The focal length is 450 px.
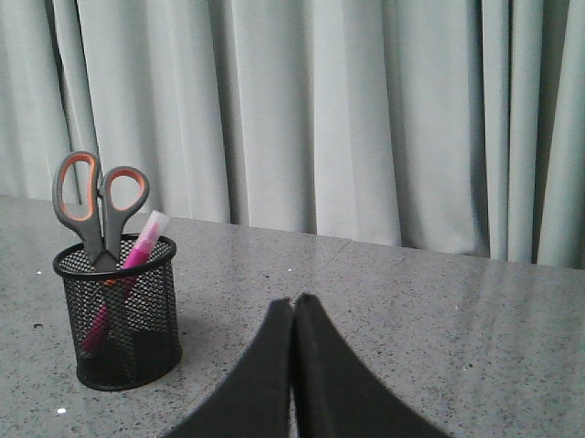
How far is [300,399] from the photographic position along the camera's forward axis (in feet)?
0.286

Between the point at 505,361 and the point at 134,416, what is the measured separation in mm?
286

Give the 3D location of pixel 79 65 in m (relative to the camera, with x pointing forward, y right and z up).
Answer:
(0.789, -0.377, 0.252)

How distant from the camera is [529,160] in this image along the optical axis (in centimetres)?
57.0

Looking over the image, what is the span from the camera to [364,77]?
59.9 centimetres

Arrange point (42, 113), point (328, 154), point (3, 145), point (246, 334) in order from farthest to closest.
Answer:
1. point (3, 145)
2. point (42, 113)
3. point (328, 154)
4. point (246, 334)

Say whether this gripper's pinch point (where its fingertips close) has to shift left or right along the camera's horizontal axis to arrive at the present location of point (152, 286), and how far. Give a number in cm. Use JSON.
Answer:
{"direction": "left", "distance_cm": 10.7}

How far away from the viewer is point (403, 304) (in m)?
0.471

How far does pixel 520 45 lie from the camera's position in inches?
21.24

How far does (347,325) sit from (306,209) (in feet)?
1.015

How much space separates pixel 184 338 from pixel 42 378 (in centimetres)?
11.2

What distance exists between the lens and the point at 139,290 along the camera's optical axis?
32.6 cm

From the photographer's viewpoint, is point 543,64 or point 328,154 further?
point 328,154

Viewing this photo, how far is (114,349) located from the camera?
32.9 cm

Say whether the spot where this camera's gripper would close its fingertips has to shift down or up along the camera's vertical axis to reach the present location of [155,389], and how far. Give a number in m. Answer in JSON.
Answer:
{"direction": "down", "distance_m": 0.103}

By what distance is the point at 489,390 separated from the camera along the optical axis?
33.2 cm

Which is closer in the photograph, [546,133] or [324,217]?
[546,133]

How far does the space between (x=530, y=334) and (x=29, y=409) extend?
0.411 m

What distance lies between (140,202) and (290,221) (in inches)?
13.20

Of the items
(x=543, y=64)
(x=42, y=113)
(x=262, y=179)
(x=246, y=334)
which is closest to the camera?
(x=246, y=334)

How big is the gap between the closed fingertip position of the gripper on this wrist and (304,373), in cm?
3.6

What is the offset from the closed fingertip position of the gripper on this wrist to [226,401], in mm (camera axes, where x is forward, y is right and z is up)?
(-48, -11, 2)

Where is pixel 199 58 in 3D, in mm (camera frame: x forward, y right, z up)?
(690, -148, 232)

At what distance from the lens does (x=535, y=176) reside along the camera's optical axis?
0.581 metres

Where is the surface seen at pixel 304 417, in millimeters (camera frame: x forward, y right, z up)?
(76, 1, -35)

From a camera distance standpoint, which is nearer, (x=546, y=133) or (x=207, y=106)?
(x=546, y=133)

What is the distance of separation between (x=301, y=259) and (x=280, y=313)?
0.491 m
